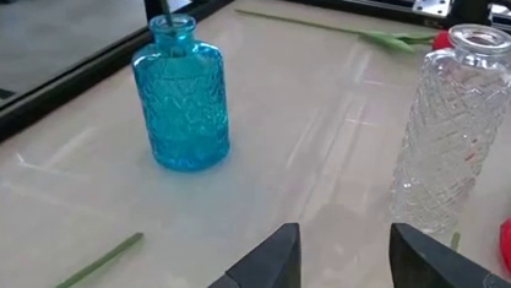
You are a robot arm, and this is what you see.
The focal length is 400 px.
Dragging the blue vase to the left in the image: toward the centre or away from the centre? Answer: away from the centre
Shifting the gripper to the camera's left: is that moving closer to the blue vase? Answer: yes
